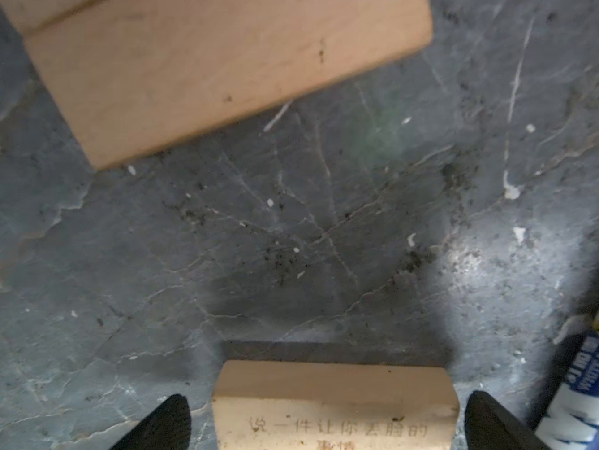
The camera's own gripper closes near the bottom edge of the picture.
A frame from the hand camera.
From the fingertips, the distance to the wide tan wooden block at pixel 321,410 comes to 0.4 cm.
